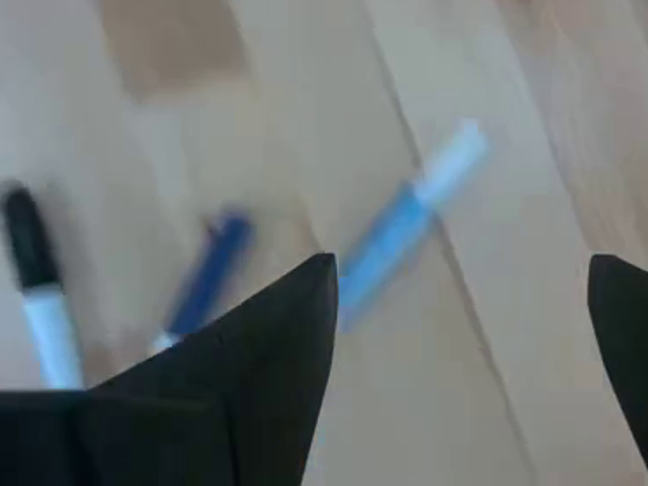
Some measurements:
Seen from the camera, is the motion left or right when the hand shifts sideways from where the blue marker at x=409, y=216 is to where the black-capped marker at x=26, y=278 is? left
If the box drawn around the blue marker at x=409, y=216 is expanded until it covers the black-capped marker at x=26, y=278 too, which vertical edge of the box stays where it was, the right or left one? right
